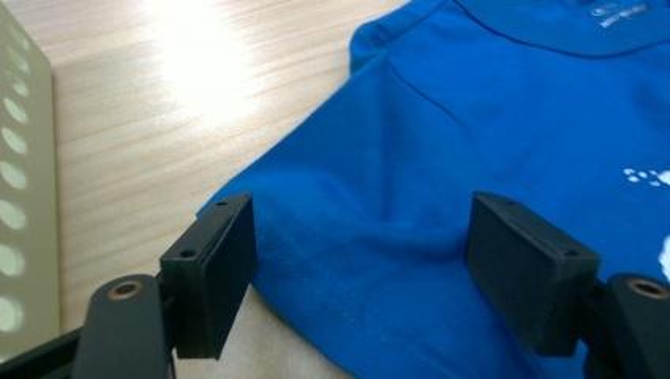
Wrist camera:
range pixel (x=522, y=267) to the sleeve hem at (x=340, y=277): 4.4 centimetres
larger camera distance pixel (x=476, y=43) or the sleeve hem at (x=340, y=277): pixel (x=476, y=43)
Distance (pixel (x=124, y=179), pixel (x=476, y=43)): 16.9 centimetres
